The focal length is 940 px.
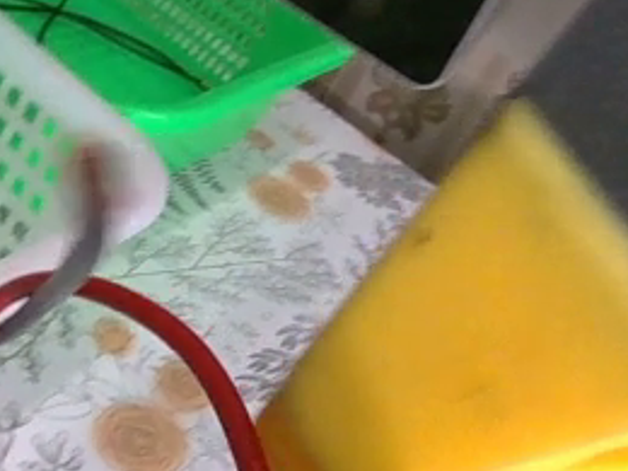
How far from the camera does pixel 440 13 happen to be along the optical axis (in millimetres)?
162

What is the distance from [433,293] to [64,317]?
0.347 metres

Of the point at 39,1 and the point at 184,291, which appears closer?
the point at 184,291

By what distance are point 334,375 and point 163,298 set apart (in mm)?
366

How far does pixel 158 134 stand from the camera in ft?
1.274

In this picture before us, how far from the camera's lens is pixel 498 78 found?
0.682 meters

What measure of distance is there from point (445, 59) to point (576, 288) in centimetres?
8.9

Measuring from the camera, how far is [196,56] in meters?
0.612

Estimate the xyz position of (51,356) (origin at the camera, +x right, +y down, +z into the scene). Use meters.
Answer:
(-0.111, 0.051, 0.393)

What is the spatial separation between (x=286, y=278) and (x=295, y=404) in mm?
415

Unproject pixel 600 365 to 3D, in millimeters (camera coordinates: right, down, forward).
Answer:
(25, 11, 84)

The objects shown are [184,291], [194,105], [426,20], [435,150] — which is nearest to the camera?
[426,20]

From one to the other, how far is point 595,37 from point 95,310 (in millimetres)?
354

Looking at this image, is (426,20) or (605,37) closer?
(605,37)

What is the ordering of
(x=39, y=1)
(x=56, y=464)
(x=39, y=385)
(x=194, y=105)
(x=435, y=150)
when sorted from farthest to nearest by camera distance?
(x=435, y=150), (x=39, y=1), (x=194, y=105), (x=39, y=385), (x=56, y=464)

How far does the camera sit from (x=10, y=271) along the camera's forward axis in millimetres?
268

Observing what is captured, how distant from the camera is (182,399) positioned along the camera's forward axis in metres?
0.409

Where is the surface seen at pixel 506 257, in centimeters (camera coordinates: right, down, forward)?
(1.8, 0.2, 8.8)

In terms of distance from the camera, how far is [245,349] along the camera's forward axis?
452mm

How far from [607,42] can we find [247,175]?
47.3cm

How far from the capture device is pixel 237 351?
45.0 centimetres

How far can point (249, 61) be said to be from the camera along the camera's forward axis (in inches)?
23.43
